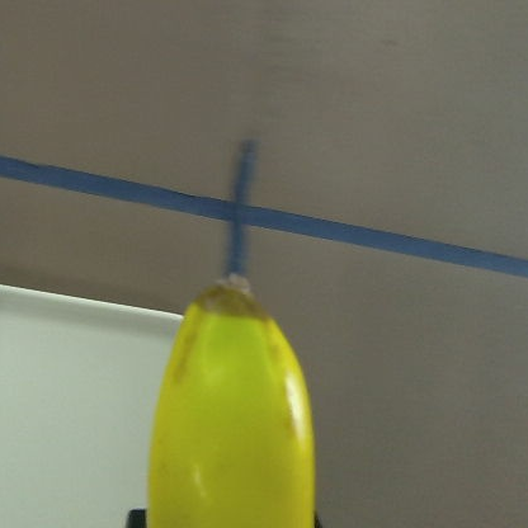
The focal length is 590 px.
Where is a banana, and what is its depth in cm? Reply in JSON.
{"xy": [232, 455], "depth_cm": 12.5}
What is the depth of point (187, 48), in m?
0.311
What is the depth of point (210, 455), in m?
0.127
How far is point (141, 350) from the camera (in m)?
0.290
